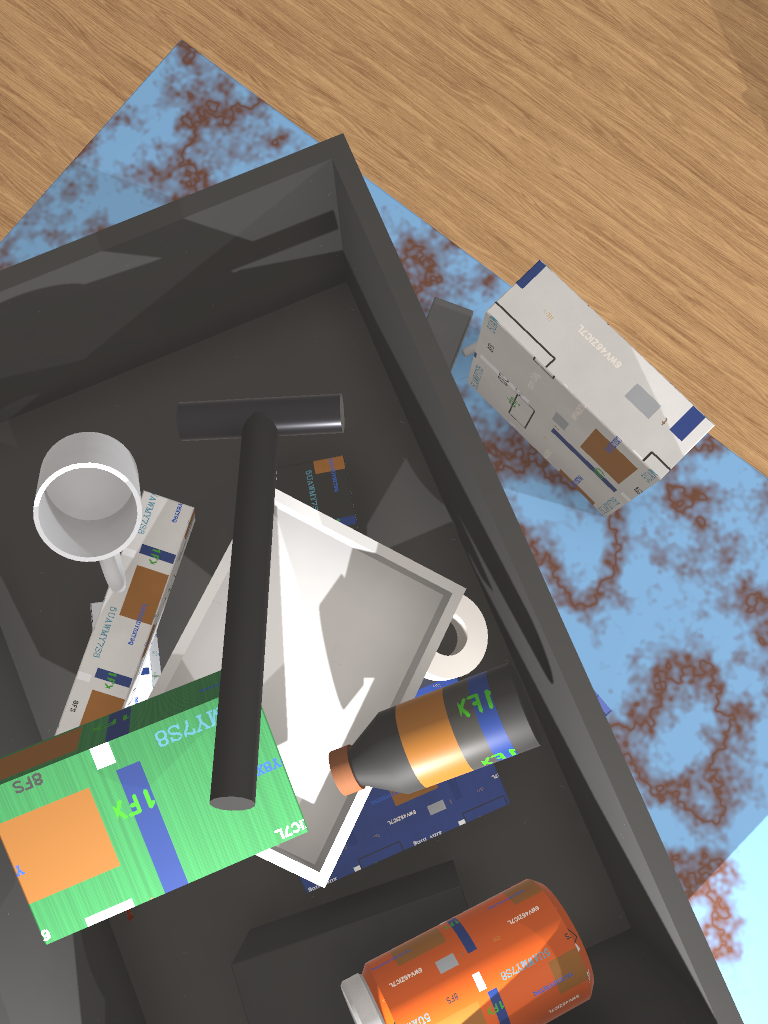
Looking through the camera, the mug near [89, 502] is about 72 cm away.
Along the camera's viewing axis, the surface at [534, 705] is 82 cm out.
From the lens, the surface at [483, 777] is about 76 cm away.
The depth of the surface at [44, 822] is 59 cm.
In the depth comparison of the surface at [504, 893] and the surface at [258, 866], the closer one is the surface at [504, 893].
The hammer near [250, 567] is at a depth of 62 cm.
